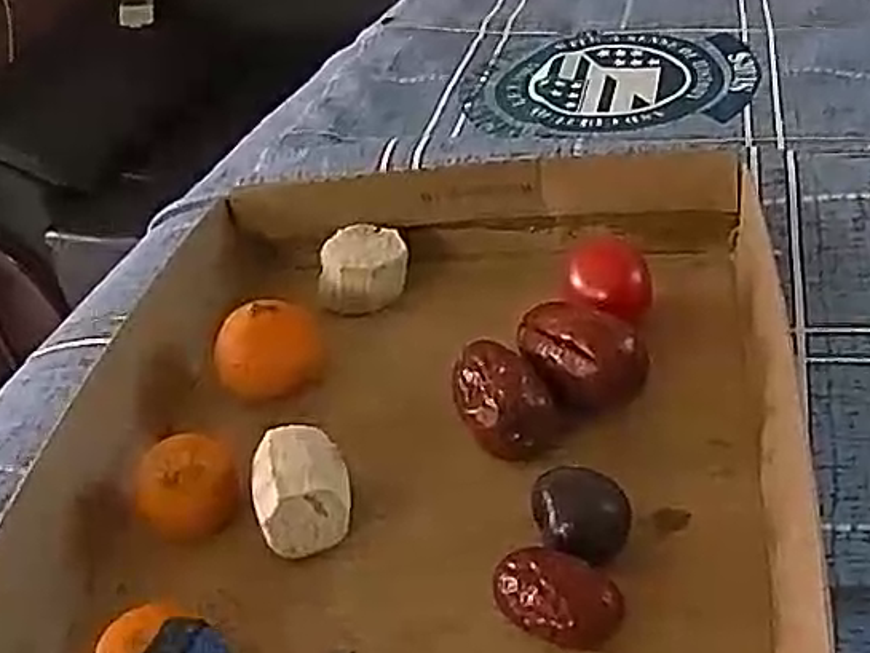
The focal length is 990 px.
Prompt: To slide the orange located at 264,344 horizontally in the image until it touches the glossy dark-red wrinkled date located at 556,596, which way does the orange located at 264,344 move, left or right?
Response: right

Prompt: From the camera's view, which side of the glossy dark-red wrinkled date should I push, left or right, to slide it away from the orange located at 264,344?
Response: left

